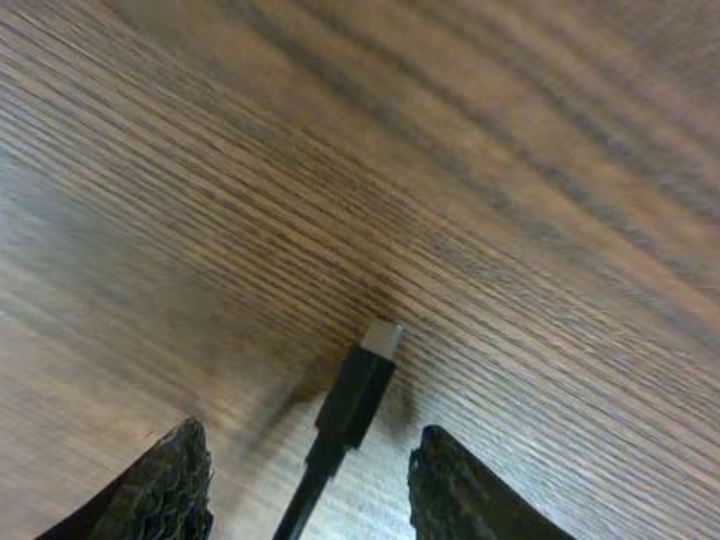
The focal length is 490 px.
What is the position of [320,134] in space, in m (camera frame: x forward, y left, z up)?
(0.097, 0.008, 0.027)

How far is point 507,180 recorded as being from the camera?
10.2 cm

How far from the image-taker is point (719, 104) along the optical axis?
10.3cm

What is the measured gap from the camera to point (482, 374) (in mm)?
108

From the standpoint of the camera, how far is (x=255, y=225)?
0.098 m

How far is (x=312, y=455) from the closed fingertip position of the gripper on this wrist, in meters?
0.010

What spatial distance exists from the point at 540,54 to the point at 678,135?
3.3 centimetres

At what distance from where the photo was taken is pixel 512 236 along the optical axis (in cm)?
10.4

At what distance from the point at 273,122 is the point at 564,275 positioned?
6.8 cm

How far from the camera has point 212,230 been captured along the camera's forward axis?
98mm

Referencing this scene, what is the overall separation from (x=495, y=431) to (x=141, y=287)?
83mm

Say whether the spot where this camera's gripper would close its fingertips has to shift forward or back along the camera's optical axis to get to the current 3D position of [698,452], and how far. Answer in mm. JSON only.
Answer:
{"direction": "forward", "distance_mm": 21}

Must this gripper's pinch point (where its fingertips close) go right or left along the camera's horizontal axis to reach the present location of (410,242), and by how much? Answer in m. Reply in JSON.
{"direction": "right", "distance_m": 0.019}

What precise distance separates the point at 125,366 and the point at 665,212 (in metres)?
0.118

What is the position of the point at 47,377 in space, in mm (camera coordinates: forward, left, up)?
(100, 68, -23)

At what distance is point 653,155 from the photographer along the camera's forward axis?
0.340ft

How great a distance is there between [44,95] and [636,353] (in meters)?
0.134

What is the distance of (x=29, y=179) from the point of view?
3.65 inches

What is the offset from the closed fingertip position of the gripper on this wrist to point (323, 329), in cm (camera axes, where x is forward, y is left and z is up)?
(0.9, -0.1, 2.2)

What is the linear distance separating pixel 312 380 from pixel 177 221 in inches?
1.73

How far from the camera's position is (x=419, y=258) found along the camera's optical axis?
10.3cm

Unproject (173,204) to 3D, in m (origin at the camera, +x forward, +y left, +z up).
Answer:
(0.096, 0.038, 0.013)
